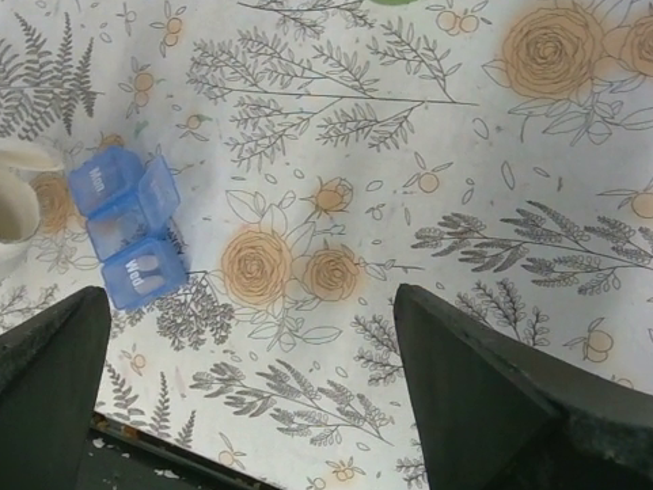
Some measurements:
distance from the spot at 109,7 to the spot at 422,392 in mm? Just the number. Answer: 311
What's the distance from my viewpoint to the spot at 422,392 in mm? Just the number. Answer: 132
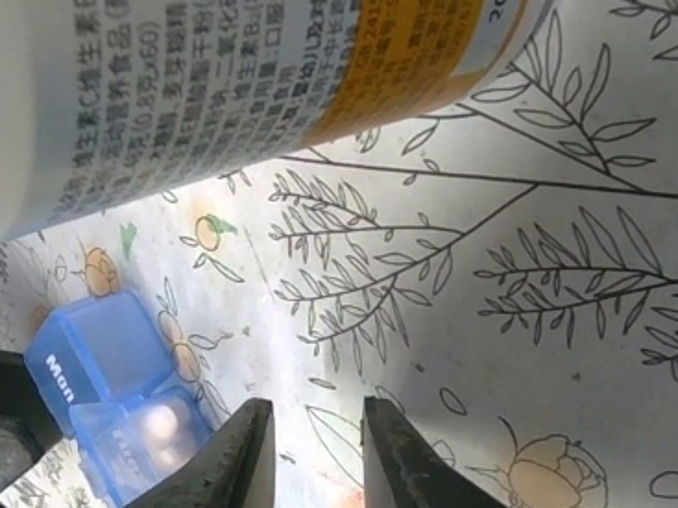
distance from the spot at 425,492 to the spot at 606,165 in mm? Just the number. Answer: 49
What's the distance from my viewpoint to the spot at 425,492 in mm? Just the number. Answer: 95
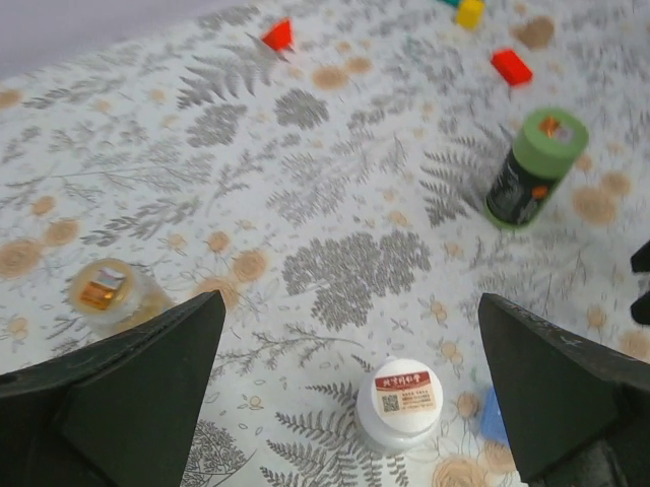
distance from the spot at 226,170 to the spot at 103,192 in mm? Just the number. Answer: 118
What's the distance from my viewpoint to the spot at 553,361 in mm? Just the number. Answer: 91
